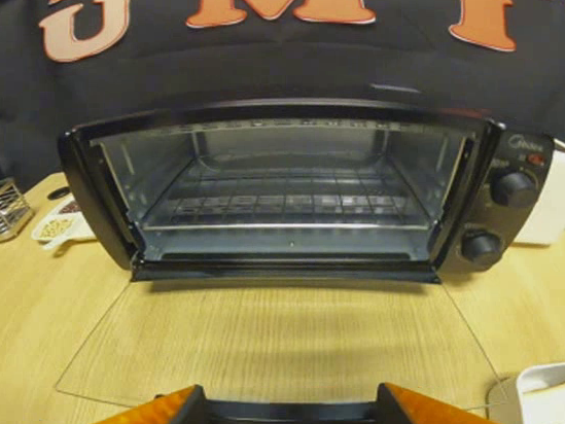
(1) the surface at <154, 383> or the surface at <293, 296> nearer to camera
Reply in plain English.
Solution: Between the surface at <154, 383> and the surface at <293, 296>, the one closer to the camera is the surface at <154, 383>.
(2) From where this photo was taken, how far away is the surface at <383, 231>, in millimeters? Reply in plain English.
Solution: Along the camera's viewing axis, the surface at <383, 231> is 311 mm out.
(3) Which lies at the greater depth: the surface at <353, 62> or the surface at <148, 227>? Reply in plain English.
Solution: Of the surface at <353, 62> and the surface at <148, 227>, the more distant from the viewpoint is the surface at <353, 62>.
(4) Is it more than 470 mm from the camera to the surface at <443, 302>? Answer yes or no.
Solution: no
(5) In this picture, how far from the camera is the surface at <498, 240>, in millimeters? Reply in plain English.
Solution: The distance between the camera and the surface at <498, 240> comes out to 248 mm.
